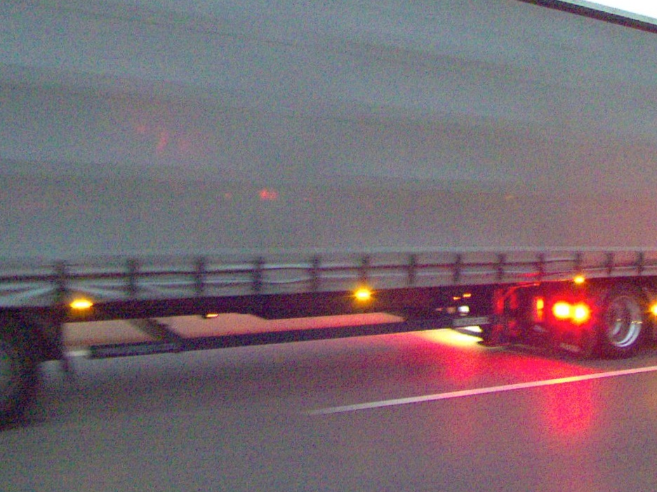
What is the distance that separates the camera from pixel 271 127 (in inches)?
235

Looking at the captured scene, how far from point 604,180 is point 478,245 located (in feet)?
6.68

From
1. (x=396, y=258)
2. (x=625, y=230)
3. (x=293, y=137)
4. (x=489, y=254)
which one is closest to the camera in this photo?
(x=293, y=137)

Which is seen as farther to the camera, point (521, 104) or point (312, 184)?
point (521, 104)

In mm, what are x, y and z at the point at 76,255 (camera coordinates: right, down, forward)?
(-1864, 67, 5308)

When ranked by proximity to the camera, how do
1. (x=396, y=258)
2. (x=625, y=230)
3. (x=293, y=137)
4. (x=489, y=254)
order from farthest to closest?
1. (x=625, y=230)
2. (x=489, y=254)
3. (x=396, y=258)
4. (x=293, y=137)

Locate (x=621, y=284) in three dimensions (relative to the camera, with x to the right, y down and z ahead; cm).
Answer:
(375, 48, 857)

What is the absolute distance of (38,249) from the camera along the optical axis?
5192 millimetres

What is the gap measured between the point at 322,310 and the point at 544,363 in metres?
2.86

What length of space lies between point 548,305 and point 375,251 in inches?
89.6

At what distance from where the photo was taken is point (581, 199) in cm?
768

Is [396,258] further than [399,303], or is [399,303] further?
[399,303]

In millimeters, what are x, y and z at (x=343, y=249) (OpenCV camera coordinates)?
(145, 36, 6282)

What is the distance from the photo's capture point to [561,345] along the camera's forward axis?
7.76 meters

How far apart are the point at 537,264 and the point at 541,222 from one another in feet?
1.58

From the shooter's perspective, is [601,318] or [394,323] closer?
[394,323]

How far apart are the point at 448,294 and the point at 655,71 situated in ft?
12.2

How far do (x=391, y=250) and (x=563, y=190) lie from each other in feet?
7.62

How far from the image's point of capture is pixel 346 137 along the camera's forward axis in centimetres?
626

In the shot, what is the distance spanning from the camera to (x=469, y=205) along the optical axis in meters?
6.93

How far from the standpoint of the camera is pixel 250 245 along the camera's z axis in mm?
5932

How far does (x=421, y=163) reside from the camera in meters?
6.63

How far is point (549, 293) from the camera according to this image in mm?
7461
